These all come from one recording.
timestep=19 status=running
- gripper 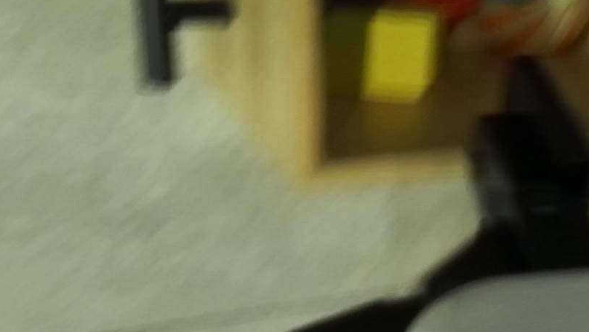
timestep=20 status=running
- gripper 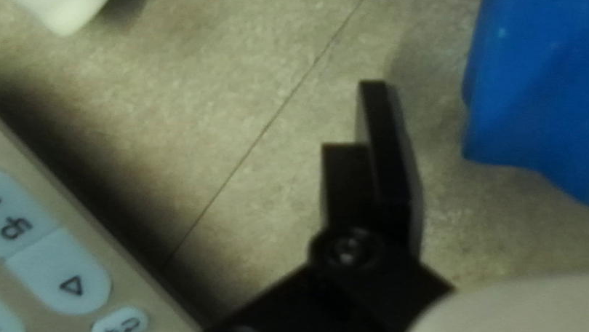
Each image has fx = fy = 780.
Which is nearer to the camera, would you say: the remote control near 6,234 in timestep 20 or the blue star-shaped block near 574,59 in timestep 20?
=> The blue star-shaped block.
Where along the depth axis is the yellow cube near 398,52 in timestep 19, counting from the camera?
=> 11.0 in.
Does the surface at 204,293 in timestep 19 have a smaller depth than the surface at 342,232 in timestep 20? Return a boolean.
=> False
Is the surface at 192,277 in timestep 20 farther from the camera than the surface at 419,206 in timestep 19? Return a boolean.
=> False
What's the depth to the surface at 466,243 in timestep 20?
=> 8.0 in.
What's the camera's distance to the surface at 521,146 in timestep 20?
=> 5.7 in.
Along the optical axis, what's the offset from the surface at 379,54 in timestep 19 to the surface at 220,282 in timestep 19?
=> 3.9 in.
